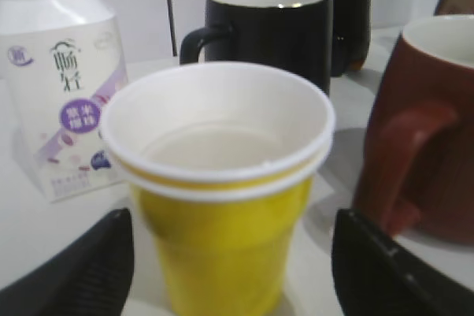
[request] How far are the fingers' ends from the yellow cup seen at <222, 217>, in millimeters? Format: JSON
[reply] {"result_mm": 23}
